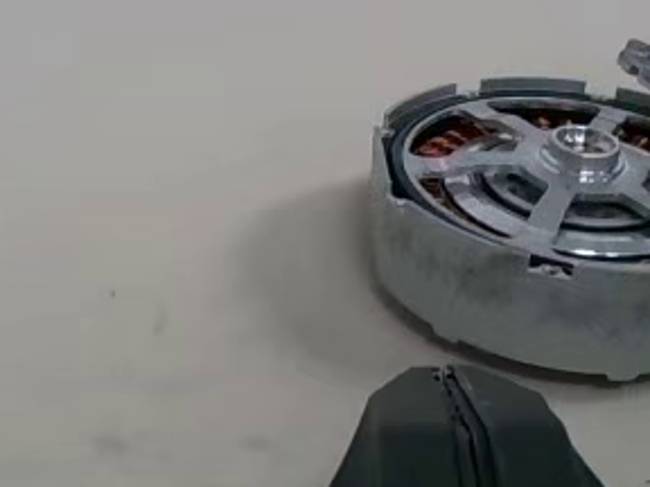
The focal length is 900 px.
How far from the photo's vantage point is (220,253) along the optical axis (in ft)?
0.674

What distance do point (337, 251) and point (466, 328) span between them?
47 millimetres

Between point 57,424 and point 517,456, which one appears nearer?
point 517,456

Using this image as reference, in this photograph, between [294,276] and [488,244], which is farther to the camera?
[294,276]

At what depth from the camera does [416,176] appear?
0.185 m

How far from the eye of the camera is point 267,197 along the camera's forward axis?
0.228 metres

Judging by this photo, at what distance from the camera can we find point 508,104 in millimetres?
224

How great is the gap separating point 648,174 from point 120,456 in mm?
124

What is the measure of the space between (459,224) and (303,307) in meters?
0.040

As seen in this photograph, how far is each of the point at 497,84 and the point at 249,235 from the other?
73mm

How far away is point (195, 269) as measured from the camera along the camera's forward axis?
19.9 cm

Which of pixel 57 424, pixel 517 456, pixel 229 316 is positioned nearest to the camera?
pixel 517 456

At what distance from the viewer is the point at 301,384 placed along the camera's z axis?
0.167m

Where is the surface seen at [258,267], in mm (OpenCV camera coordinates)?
(-15, 6, 202)

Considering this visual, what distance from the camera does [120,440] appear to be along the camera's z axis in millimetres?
151

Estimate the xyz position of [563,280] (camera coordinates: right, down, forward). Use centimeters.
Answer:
(4.2, 0.7, 15.7)

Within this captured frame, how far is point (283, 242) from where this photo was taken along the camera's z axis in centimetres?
21.1

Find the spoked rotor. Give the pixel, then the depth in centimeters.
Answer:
(576, 183), 18.4 centimeters

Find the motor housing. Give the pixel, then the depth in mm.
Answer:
(572,294), 158 mm
